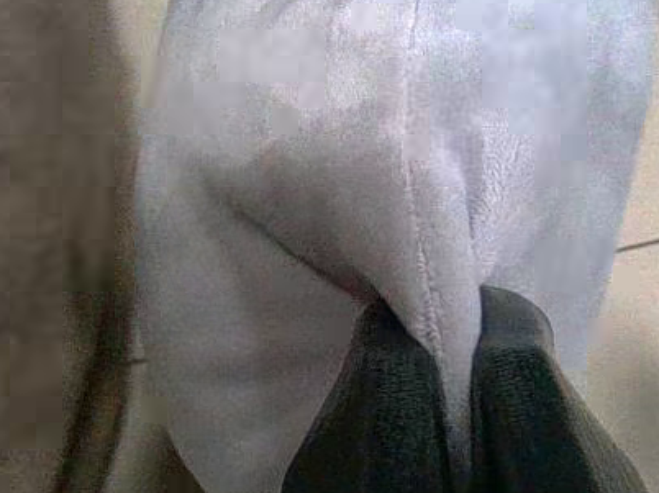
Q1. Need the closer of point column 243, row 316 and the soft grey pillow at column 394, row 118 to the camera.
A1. The soft grey pillow at column 394, row 118.

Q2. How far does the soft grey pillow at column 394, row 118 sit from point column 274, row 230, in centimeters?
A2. Approximately 3 centimeters.

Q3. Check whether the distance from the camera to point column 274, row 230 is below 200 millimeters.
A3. Yes.

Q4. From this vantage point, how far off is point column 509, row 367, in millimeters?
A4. Approximately 68 millimeters.

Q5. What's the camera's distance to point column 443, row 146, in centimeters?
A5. Approximately 9 centimeters.

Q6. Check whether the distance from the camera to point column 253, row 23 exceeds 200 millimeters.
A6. No.

